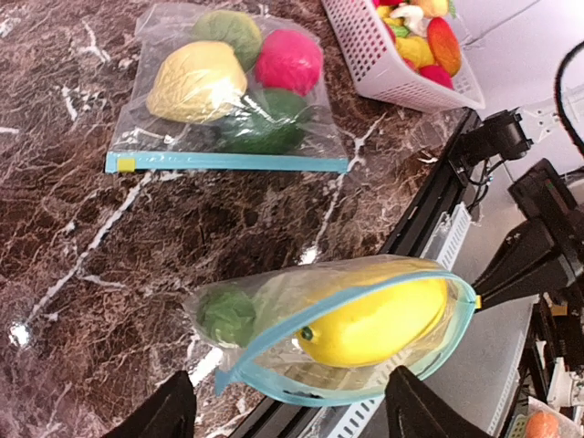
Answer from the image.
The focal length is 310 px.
the spot at (148, 108) depth value (centimeters)	23.8
closest between the spot at (97, 89) and the spot at (472, 391)	spot at (97, 89)
estimated depth of the spot at (188, 19) (centimeters)	24.1
the spot at (97, 89)–the spot at (188, 19) distance (centimeters)	10.7
less depth (the spot at (453, 172) vs the spot at (402, 208))	spot at (402, 208)
the spot at (402, 208) / the spot at (453, 172) distance (centimeters)	18.3
